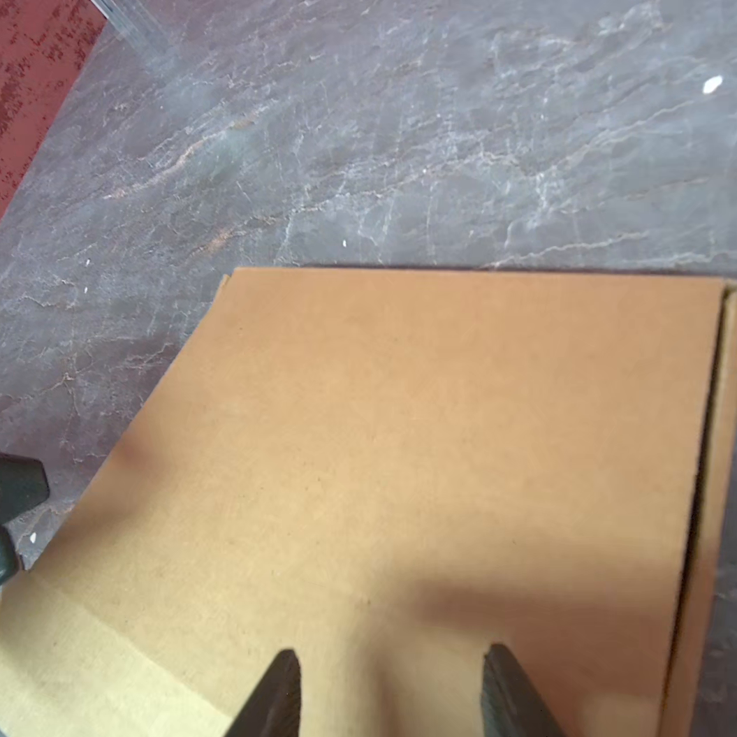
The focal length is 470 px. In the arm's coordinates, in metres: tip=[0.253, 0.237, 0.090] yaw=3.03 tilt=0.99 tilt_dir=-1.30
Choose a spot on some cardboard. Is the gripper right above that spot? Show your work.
Cardboard: pixel (418, 464)
Where the gripper would land: (416, 669)
Gap right in the image ≈ 0.000 m
Gap up in the image ≈ 0.046 m
Image right, in the arm's axes = (cos(yaw), sin(yaw)) = (cos(3.03), sin(3.03)) = (-0.994, 0.111)
Image up, in the arm's axes = (-sin(yaw), cos(yaw)) = (-0.111, -0.994)
Move = gap right × image right + gap up × image up = 0.000 × (-0.994, 0.111) + 0.046 × (-0.111, -0.994) = (-0.005, -0.046) m
Goal = tip + move = (0.253, 0.237) + (-0.005, -0.046) = (0.248, 0.191) m
Distance to move = √((-0.005)² + (-0.046)²) = 0.046 m
Lined up (within 0.02 m)? 0.046 ≥ 0.02, so no
